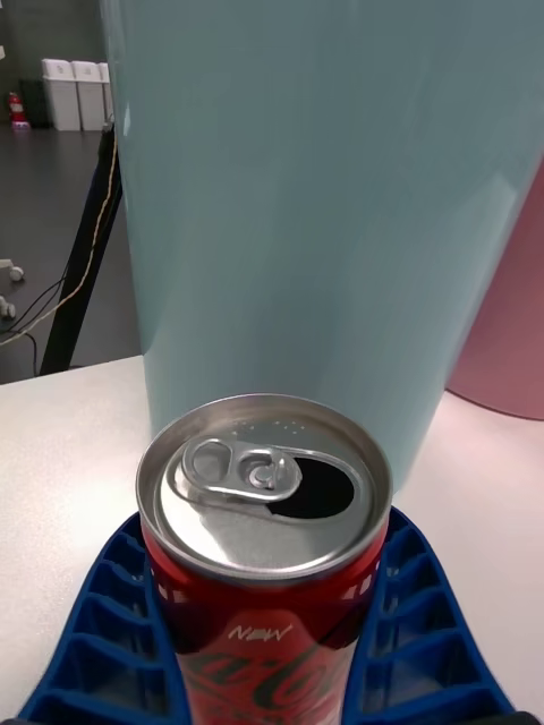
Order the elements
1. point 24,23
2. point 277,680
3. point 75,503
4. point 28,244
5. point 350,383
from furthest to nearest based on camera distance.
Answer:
point 24,23, point 28,244, point 75,503, point 350,383, point 277,680

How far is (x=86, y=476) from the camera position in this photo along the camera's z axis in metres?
0.218

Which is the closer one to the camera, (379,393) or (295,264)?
(295,264)

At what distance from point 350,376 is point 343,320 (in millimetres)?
23

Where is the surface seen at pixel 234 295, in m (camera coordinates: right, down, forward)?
(-0.011, -0.021, 0.136)

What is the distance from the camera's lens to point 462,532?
0.208 m

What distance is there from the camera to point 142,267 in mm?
161

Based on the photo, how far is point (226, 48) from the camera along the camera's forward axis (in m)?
0.099

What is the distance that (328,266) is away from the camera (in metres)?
0.125

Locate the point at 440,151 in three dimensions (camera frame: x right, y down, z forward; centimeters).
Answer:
(4.2, -5.3, 10.9)

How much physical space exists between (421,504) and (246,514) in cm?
15.7

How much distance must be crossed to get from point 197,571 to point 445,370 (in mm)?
134

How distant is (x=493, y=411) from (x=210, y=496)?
0.813ft

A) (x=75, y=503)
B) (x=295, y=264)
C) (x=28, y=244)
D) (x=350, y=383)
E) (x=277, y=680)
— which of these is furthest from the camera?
(x=28, y=244)

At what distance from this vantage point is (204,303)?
5.62 inches

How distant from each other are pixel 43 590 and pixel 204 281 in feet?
0.446

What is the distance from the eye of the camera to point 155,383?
193 millimetres

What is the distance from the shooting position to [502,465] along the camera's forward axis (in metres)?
0.247

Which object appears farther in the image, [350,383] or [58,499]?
[58,499]

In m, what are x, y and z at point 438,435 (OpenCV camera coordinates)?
(0.100, 0.042, 0.264)

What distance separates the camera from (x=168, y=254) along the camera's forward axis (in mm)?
142

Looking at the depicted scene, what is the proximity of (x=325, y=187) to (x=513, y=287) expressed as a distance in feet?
0.577

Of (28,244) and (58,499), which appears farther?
(28,244)
